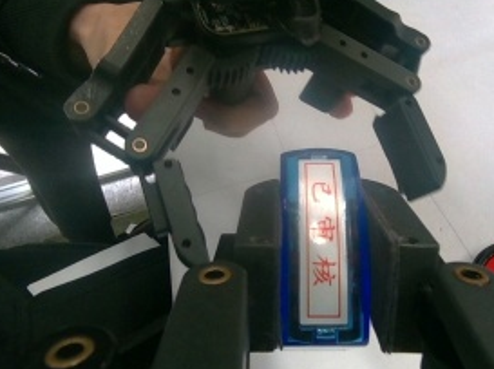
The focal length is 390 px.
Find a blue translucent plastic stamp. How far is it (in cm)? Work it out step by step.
Location: (324, 241)
Opposite edges: (324, 150), (326, 344)
Size in pixels = √((326 − 324)² + (344 − 150)²) = 194 px
True size ≈ 4.7 cm
Distance from the camera = focal length × true size ÷ size in pixels = 390 × 4.7 ÷ 194 = 9.4 cm
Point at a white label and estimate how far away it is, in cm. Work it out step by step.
Location: (323, 198)
Opposite edges: (323, 160), (323, 324)
Size in pixels = 324 − 160 = 164 px
True size ≈ 4.0 cm
Distance from the camera = focal length × true size ÷ size in pixels = 390 × 4.0 ÷ 164 = 9.5 cm
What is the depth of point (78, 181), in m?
0.455
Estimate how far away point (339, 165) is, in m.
0.100
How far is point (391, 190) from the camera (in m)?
0.101
